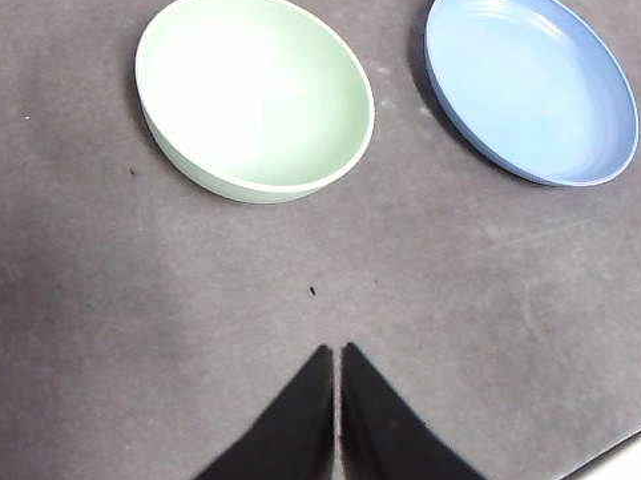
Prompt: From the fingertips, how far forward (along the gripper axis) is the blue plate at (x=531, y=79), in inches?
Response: About 16 inches.

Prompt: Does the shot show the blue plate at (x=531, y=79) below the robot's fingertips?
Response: No.

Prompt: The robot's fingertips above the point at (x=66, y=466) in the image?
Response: Yes.

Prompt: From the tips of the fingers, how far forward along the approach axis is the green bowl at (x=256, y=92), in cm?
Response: 29 centimetres or so.

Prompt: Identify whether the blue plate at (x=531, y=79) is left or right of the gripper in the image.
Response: The blue plate at (x=531, y=79)? right.

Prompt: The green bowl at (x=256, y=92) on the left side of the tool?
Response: yes

